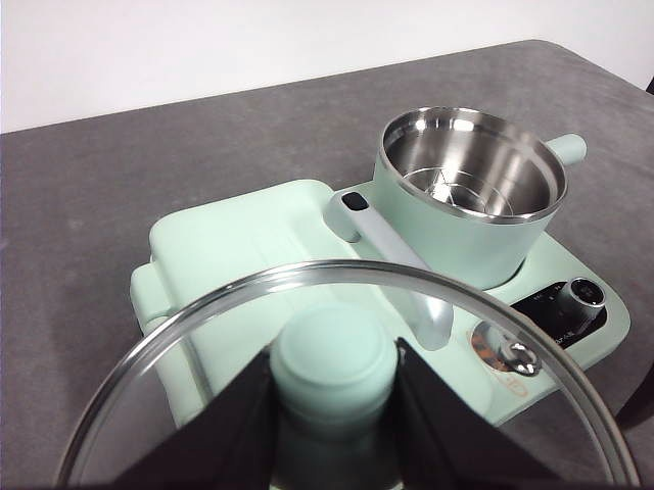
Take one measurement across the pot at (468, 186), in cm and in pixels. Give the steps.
True size ≈ 14.4 cm
Edges: (374, 174), (551, 217)
Size in pixels = √((551 − 374)² + (217 − 174)²) = 182 px
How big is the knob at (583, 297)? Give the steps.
True size ≈ 3.8 cm
Edges: (567, 314), (597, 284)
Size in pixels = √((597 − 567)² + (314 − 284)²) = 42 px
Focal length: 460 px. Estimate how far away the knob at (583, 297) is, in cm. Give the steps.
Distance = focal length × true size / size in pixels = 460 × 3.8 / 42 = 41.6 cm
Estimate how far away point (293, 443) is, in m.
0.11
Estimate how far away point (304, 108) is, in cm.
68.6
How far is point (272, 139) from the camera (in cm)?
62.3
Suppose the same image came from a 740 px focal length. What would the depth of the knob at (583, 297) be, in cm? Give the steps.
Distance = focal length × true size / size in pixels = 740 × 3.8 / 42 = 67.0 cm
